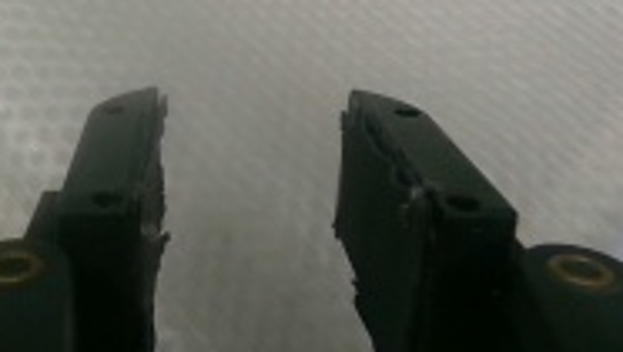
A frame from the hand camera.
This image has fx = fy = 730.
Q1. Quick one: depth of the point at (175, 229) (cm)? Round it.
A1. 13 cm

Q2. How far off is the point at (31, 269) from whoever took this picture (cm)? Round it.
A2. 7 cm

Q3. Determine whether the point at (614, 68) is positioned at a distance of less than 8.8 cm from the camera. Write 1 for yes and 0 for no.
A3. 0

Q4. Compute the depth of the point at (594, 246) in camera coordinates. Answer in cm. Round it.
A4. 15 cm

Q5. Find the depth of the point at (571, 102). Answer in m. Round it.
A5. 0.16 m

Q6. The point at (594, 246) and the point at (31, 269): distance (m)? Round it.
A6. 0.11 m

